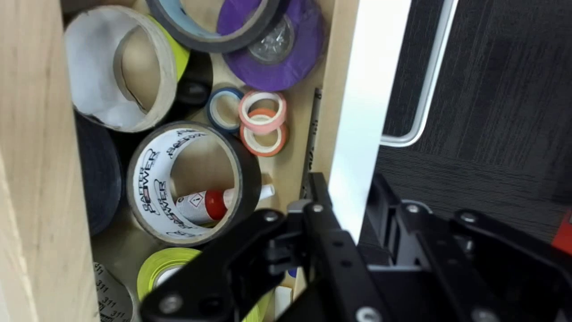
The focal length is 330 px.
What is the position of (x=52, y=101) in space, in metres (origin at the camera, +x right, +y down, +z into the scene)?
(-0.101, -0.026, 0.140)

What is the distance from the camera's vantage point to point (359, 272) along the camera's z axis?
0.086 m

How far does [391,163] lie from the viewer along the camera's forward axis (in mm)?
969

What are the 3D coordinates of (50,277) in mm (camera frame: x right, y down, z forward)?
(-115, 56, 159)

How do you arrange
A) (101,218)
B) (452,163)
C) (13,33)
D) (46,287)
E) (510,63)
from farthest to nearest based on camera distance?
(452,163) → (510,63) → (101,218) → (46,287) → (13,33)

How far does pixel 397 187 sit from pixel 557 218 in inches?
16.71

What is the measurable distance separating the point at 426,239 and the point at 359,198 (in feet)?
0.193

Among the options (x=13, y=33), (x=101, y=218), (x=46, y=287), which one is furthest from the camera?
(x=101, y=218)

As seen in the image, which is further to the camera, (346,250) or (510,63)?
(510,63)

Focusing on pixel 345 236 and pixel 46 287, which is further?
pixel 46 287

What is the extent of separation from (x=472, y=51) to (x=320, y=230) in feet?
2.985

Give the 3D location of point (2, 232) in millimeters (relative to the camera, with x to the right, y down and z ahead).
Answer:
(-120, 29, 138)

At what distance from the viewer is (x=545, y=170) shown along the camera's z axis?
2.865 ft

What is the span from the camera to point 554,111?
0.827m

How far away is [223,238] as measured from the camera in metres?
0.107

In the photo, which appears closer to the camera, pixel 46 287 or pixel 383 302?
pixel 383 302

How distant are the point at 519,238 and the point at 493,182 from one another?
94.8 centimetres

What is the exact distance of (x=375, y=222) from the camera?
0.516ft

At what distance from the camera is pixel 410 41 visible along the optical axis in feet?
2.816

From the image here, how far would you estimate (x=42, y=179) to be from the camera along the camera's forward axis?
0.469 ft

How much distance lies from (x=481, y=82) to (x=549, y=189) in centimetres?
35.0

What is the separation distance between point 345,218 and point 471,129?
87.3 centimetres

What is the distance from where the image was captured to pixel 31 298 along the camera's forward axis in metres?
0.152
